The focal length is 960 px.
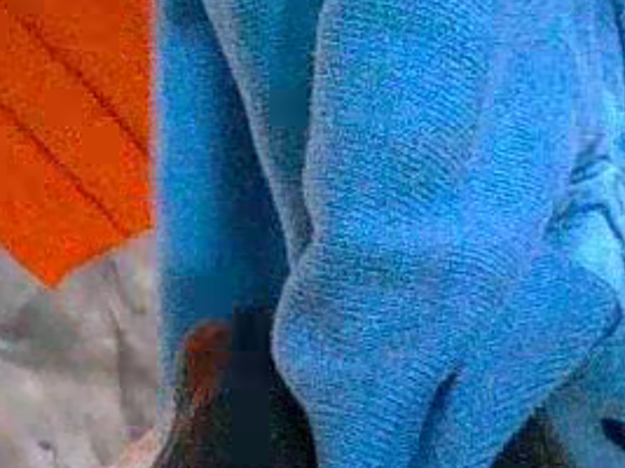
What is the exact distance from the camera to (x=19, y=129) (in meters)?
0.79

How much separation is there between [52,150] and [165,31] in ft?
2.39

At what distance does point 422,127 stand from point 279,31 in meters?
0.02

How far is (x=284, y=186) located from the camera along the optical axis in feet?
0.27

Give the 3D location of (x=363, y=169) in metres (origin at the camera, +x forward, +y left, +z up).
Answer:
(0.069, -0.004, 0.005)

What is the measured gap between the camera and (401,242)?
0.217 ft

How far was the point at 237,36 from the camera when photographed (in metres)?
0.09

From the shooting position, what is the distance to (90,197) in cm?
83.6

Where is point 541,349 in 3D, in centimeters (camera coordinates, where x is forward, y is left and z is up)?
(7.0, -1.7, -0.9)

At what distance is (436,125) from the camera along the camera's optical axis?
0.231 ft

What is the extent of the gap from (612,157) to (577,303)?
41 mm

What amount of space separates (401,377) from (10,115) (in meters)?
0.76

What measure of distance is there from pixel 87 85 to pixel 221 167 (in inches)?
27.96

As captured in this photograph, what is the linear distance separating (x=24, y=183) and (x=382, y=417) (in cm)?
79.5

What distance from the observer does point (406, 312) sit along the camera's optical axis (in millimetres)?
65

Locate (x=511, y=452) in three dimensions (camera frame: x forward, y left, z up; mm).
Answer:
(67, -14, -16)

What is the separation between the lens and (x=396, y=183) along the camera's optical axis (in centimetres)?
6.8

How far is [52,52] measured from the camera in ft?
2.50
